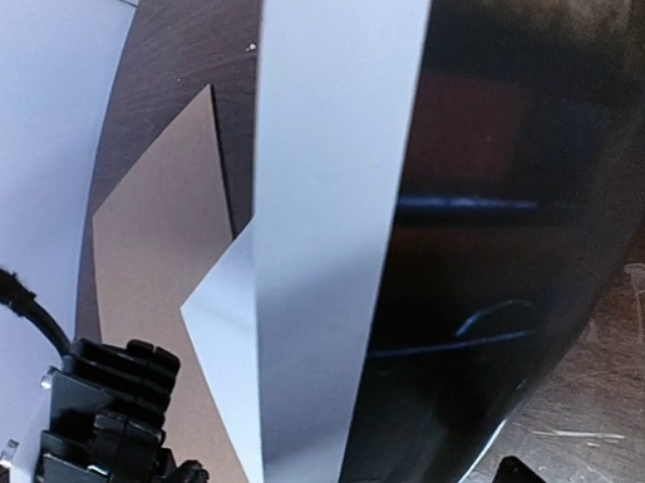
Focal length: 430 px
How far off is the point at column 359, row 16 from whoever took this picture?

0.039 metres

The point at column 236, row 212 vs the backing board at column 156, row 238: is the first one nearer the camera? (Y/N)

Y

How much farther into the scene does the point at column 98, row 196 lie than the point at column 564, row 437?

0.390 metres

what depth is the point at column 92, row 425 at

0.067 metres

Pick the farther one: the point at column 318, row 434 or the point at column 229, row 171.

the point at column 229, row 171

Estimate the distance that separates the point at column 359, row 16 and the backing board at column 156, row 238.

0.421 metres

